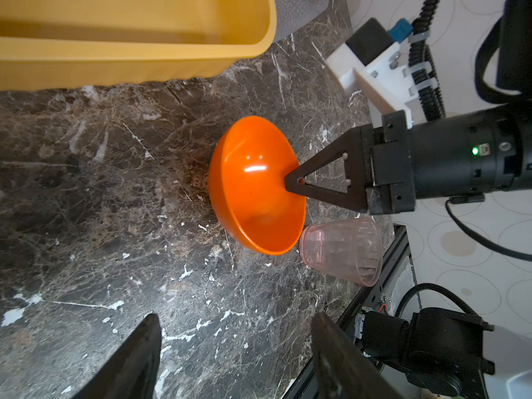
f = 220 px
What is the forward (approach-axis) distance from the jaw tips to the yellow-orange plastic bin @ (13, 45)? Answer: About 0.045 m
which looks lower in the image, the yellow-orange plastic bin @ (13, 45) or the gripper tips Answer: The gripper tips
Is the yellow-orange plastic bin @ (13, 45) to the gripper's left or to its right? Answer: Left
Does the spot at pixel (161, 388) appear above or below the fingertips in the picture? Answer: Below
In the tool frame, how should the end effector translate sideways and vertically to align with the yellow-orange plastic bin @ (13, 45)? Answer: 0.087 m to the left, then 0.099 m up
